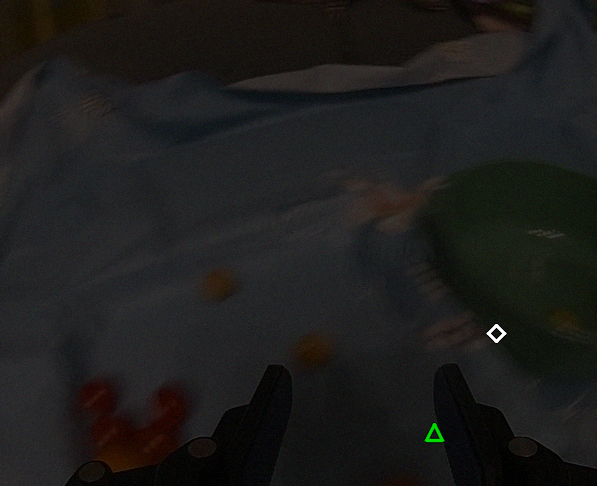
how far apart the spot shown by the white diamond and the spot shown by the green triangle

~7.4 centimetres

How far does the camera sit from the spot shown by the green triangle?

~20.7 centimetres

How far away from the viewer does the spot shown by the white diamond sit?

~21.5 centimetres

